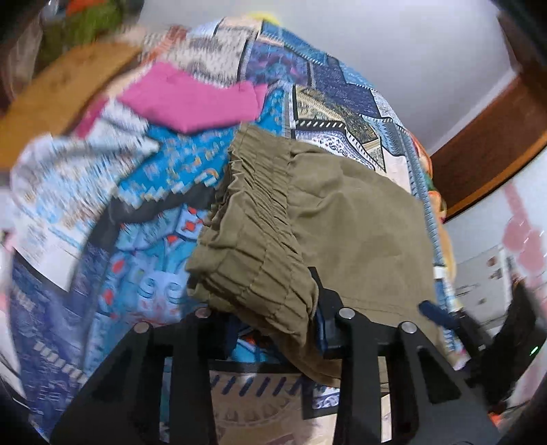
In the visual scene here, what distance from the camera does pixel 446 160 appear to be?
1.629m

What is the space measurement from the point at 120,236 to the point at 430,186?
25.90 inches

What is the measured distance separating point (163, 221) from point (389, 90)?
191.1cm

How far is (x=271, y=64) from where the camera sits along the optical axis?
1.455 feet

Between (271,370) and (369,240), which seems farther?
(369,240)

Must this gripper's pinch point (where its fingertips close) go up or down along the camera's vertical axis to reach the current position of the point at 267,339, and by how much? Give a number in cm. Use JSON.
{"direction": "down", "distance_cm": 3.6}

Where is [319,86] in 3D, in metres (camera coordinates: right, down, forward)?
(0.125, -0.372, 0.493)

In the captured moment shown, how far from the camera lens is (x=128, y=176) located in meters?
0.206

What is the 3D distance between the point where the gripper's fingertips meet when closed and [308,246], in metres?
0.033

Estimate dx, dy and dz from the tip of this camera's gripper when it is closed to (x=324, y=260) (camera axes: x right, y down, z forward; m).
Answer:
(0.036, -0.006, 0.015)

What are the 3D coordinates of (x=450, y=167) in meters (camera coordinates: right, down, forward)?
(1.850, -0.554, 1.576)

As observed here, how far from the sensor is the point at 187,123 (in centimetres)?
27.8

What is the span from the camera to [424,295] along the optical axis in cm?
18.5

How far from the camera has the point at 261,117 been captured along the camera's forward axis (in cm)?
28.7

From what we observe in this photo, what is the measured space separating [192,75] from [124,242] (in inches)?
14.63

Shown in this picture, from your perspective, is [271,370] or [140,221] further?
[140,221]

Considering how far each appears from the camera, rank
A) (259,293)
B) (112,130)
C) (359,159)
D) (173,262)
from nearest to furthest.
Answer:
(259,293) → (173,262) → (112,130) → (359,159)

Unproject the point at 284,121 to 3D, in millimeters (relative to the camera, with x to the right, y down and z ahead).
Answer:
(16, -152, 299)

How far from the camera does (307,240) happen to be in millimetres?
147

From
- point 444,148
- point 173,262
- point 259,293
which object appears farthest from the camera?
point 444,148

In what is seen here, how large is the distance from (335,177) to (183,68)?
1.344 ft

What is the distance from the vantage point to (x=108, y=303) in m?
0.133

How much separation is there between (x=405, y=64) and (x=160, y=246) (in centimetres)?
189.9

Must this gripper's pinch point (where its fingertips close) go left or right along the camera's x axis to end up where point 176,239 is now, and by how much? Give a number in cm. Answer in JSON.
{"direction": "left", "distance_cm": 7.2}

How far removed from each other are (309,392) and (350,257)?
4.19 inches

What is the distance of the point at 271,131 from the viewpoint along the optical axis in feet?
0.911
